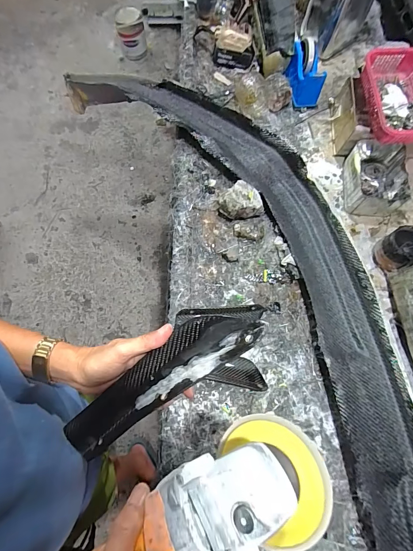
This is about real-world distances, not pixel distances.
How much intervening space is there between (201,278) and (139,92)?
0.58 meters

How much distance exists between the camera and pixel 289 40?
78.3cm

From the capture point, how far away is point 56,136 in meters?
1.75

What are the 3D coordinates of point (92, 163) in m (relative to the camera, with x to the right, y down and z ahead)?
(-0.672, -0.658, 1.671)

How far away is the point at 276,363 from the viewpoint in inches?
24.28

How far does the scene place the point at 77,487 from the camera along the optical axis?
36.0cm

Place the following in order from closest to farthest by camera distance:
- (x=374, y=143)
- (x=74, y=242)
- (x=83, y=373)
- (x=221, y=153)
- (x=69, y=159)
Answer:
1. (x=83, y=373)
2. (x=221, y=153)
3. (x=374, y=143)
4. (x=74, y=242)
5. (x=69, y=159)

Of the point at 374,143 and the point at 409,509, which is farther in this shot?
the point at 374,143

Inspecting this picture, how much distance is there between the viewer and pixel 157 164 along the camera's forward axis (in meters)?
1.63

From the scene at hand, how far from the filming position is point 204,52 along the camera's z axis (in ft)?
2.79

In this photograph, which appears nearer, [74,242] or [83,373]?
[83,373]

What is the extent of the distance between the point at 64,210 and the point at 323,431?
61.00 inches

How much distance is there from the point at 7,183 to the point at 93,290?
87.7 cm

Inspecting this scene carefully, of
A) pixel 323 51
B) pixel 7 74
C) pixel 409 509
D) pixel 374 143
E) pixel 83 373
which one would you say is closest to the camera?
pixel 83 373

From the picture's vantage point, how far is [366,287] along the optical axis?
2.131ft

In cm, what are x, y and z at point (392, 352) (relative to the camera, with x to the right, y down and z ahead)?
(35.1, 14.6, 60.6)

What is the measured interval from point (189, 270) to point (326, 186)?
0.42 meters

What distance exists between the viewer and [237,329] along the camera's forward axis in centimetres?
30.2

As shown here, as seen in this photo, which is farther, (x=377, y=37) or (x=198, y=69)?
(x=377, y=37)

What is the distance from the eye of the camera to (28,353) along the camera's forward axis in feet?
1.06

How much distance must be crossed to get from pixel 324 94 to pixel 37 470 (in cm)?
102.3

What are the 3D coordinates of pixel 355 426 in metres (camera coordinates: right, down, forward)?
(0.257, 0.263, 0.556)

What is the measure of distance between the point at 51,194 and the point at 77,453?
158.7 centimetres
